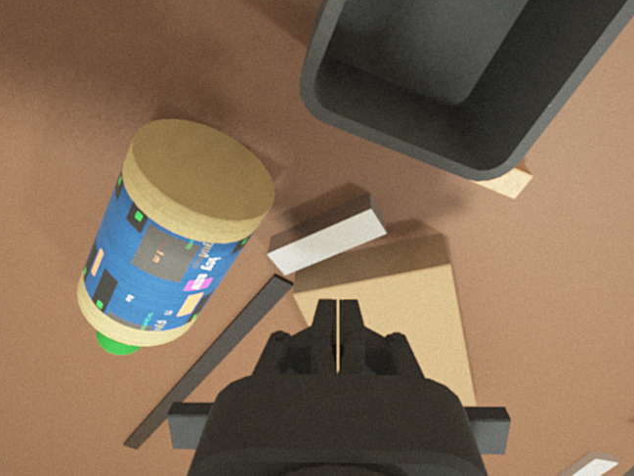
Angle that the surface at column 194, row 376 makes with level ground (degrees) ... 0
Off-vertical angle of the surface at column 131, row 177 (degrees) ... 40
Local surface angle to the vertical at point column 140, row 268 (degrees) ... 80
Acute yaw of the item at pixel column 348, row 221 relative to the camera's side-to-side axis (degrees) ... 31
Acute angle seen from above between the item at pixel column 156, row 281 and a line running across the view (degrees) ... 59
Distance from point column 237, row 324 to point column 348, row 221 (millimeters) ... 134
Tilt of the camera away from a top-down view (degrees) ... 40
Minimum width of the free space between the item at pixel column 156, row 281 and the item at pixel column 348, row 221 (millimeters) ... 21
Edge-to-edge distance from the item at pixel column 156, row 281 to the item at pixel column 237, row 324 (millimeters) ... 40
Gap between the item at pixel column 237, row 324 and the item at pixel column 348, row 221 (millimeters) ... 18
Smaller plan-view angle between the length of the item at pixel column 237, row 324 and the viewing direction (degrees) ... 31
